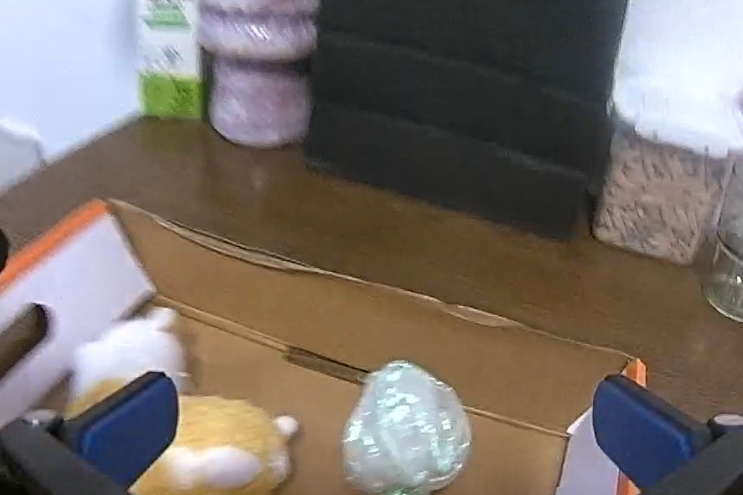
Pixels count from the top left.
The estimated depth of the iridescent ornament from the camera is 28.0 centimeters.
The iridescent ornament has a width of 5.7 centimeters.
